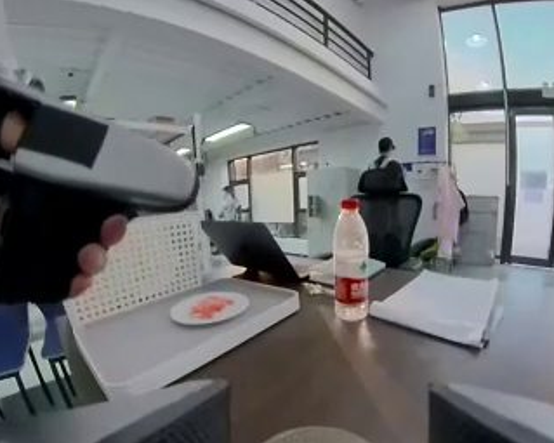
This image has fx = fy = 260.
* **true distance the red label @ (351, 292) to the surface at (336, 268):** 5 cm
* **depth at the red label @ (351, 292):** 44 cm
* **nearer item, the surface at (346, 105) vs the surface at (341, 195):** The surface at (346, 105)
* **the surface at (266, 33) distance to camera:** 226 cm
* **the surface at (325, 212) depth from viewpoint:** 433 cm
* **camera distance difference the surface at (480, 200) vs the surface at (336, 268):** 259 cm
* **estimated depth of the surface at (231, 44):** 206 cm
